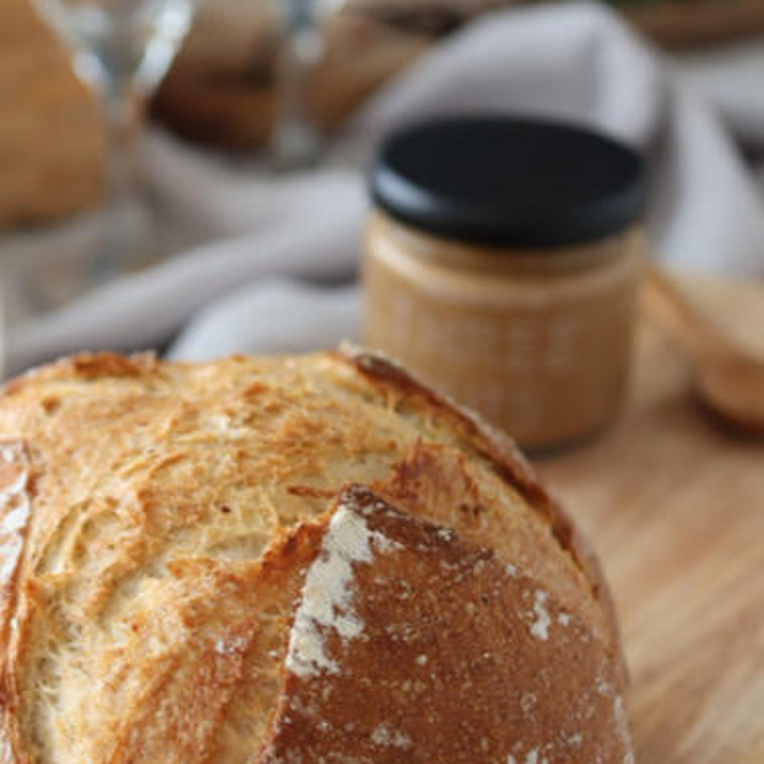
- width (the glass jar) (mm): 76
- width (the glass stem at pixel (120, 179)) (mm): 10
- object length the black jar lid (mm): 71
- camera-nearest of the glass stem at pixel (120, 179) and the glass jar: glass jar
